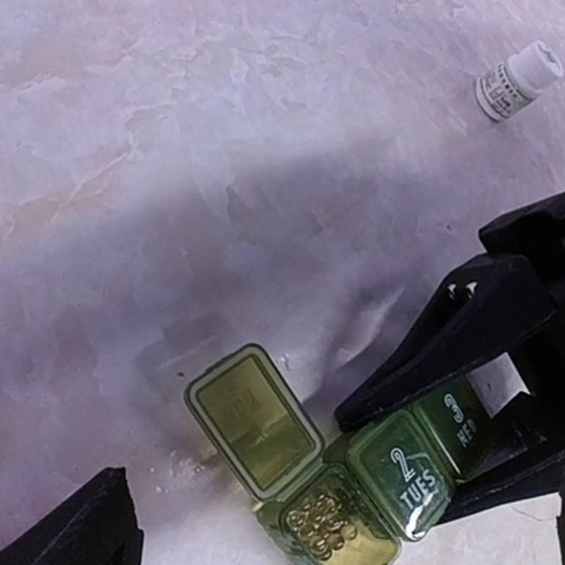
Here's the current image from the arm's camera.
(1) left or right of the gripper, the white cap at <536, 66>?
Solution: Going by the photo, right.
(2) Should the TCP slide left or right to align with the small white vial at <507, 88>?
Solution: I'd say right.
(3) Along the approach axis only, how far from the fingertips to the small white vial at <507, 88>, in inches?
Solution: About 8.9 inches.
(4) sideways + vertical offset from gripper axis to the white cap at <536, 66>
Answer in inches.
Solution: The gripper should go 4.3 inches to the right and 2.3 inches up.
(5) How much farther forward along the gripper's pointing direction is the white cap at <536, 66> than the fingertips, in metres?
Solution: Looks like 0.216 metres.
